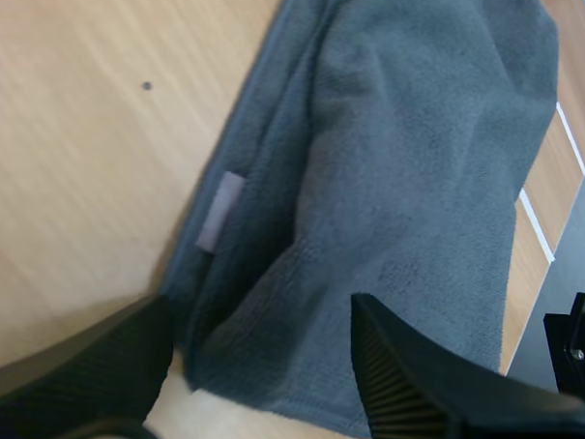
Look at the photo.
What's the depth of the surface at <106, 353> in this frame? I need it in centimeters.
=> 8.2 cm
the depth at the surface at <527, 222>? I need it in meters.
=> 0.302 m
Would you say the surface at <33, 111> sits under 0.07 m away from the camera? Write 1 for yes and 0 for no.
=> 0
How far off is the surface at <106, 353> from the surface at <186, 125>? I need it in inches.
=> 3.3 in
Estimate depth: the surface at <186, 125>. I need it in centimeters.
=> 13.7 cm
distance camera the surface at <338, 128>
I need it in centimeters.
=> 14.2 cm
